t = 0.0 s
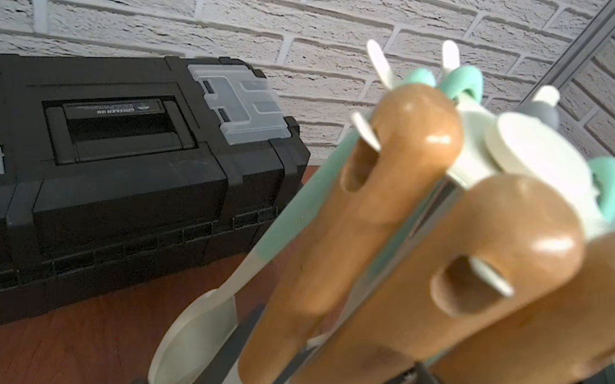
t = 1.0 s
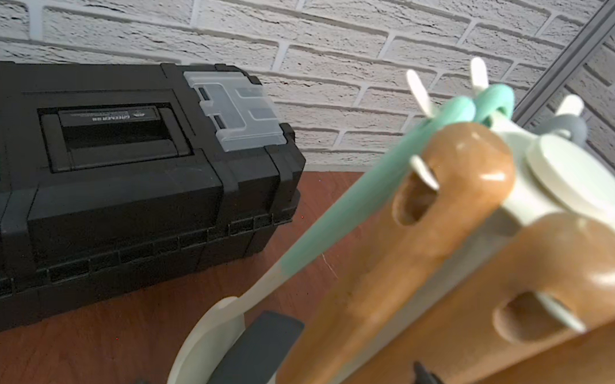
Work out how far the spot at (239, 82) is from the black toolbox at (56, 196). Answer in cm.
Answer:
24.7 cm
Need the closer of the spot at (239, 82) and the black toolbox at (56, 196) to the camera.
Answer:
The black toolbox at (56, 196)
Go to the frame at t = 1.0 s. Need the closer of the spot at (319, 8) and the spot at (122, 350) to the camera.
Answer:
The spot at (122, 350)
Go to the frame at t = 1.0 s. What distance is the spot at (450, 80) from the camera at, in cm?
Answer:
72.3 cm
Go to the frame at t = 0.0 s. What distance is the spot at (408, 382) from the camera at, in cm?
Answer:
11.1 cm
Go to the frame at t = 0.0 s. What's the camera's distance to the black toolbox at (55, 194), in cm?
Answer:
30.1 cm
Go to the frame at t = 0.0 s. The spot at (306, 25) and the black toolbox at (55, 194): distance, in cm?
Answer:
38.1 cm
